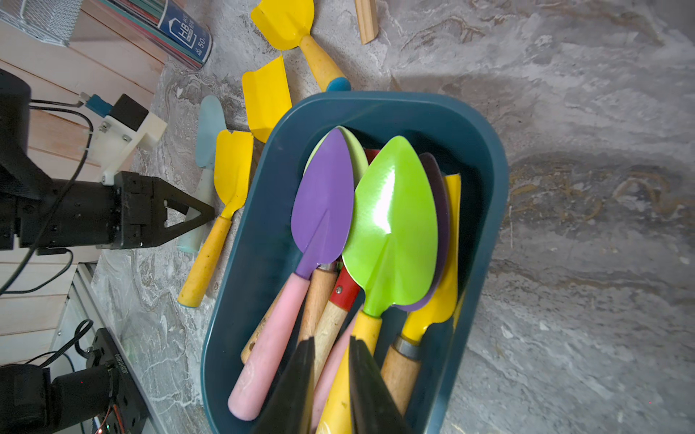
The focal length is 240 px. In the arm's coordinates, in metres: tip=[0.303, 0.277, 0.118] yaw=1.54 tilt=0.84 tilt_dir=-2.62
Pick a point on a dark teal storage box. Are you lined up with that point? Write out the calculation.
Dark teal storage box: pixel (445, 128)
Where the gripper would land if it went straight down: (402, 316)
Error right in the image ≈ 0.042 m
Error up in the image ≈ 0.108 m
Image right, in the arm's axes = (cos(yaw), sin(yaw)) = (cos(1.54), sin(1.54)) = (0.031, 1.000)
Image up, in the arm's axes = (-sin(yaw), cos(yaw)) = (-1.000, 0.031)
Move = error right · image right + error up · image up = 0.042 · (0.031, 1.000) + 0.108 · (-1.000, 0.031) = (-0.107, 0.045) m
New position = tip + move = (0.303, 0.277) + (-0.107, 0.045) = (0.196, 0.322) m
Length of the move = √((-0.107)² + 0.045²) = 0.116 m
Lined up (within 0.02 m)? 0.116 ≥ 0.02, so no
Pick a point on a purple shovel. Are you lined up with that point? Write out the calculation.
Purple shovel: pixel (324, 201)
Where the gripper would land if it went straight down: (402, 316)
Error right in the image ≈ -0.053 m
Error up in the image ≈ 0.081 m
Image right, in the arm's axes = (cos(yaw), sin(yaw)) = (cos(1.54), sin(1.54)) = (0.031, 1.000)
Image up, in the arm's axes = (-sin(yaw), cos(yaw)) = (-1.000, 0.031)
Move = error right · image right + error up · image up = -0.053 · (0.031, 1.000) + 0.081 · (-1.000, 0.031) = (-0.083, -0.050) m
New position = tip + move = (0.303, 0.277) + (-0.083, -0.050) = (0.220, 0.227) m
Length of the move = √((-0.083)² + (-0.050)²) = 0.097 m
Lined up (within 0.02 m)? 0.097 ≥ 0.02, so no
